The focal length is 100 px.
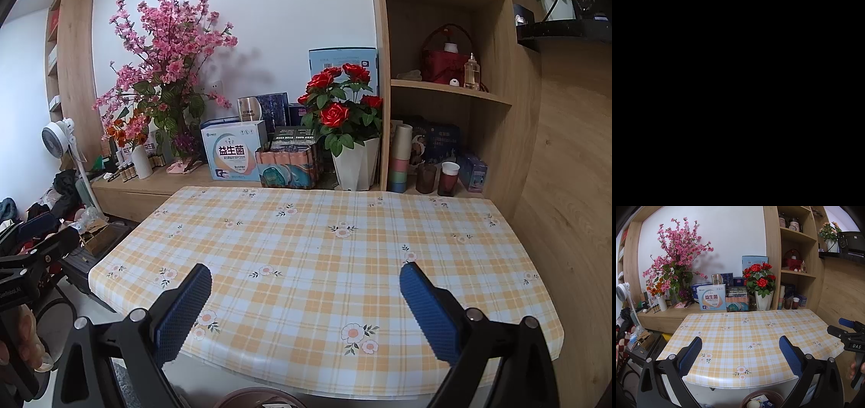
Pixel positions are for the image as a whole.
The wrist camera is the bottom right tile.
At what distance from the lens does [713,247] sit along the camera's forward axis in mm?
877

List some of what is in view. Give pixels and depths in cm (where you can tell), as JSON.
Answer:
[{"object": "fan", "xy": [622, 291]}, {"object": "table", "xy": [756, 330], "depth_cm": 57.8}, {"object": "pink blossom tree", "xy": [678, 252], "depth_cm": 62.3}]

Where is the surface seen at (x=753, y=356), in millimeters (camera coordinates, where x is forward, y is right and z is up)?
(408, 63, -220)

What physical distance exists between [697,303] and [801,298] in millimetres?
1183

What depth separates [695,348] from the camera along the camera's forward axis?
0.092m

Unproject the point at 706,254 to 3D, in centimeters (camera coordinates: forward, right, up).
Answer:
(91.1, -38.5, 63.1)

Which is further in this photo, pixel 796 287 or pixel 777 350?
pixel 796 287

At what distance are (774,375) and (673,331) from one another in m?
1.090

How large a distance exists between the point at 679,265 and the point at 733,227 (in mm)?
699

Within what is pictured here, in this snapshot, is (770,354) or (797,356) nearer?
(797,356)

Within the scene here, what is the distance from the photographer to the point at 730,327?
0.613m

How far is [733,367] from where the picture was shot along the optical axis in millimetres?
356

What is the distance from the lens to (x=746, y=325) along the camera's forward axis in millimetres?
628

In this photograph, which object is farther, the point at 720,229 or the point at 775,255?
the point at 720,229

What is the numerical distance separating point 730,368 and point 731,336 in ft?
0.699

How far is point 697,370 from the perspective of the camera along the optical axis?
324 mm

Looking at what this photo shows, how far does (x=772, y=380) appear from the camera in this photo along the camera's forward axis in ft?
0.951

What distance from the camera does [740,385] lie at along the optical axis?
287 millimetres
